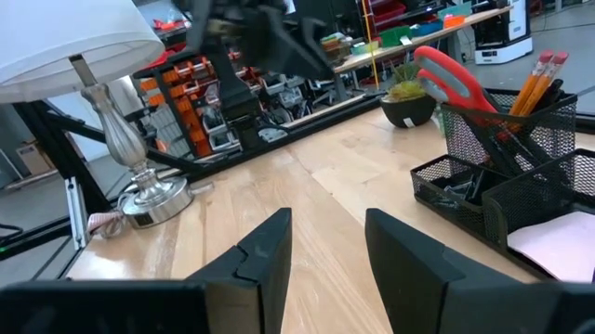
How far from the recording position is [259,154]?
71.8 cm

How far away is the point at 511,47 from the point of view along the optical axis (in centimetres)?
363.5

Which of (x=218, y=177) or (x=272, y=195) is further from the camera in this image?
(x=218, y=177)

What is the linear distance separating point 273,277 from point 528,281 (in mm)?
261

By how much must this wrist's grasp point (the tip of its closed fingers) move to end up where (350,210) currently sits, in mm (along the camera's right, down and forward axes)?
(57, 34, 294)

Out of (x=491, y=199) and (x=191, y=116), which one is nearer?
(x=491, y=199)

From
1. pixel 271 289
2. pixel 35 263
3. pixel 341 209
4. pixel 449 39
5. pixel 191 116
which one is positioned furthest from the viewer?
pixel 449 39

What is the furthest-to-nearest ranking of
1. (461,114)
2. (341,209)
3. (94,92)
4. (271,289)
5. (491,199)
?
(94,92), (341,209), (461,114), (491,199), (271,289)

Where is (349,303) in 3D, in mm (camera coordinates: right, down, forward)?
(45, 120, 270)

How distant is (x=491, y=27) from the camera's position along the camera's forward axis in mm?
3725

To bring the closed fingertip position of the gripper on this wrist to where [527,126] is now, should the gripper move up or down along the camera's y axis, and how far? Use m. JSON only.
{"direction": "up", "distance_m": 0.059}

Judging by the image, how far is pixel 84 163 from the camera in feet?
2.177

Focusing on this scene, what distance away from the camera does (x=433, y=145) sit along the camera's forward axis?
19.57 inches

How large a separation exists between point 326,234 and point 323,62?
0.646 ft

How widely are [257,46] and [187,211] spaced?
14.74 inches

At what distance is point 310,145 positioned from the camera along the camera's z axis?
67.7cm

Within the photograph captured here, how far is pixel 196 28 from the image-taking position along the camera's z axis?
25.6cm

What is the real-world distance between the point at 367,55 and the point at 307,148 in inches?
91.61

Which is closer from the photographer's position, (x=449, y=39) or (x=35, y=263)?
(x=35, y=263)

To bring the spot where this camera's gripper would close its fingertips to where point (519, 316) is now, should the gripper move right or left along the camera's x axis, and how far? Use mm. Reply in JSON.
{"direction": "right", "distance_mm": 20}

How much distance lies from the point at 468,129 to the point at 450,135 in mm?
32

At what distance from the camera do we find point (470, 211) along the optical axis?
297 mm

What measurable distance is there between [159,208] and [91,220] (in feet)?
0.406

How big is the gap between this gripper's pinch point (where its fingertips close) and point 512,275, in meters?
0.227

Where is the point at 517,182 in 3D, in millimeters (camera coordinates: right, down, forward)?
(196, 10, 269)

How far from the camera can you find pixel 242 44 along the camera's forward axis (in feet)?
0.947

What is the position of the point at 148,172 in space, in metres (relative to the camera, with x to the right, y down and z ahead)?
(-0.285, 0.003, 0.566)
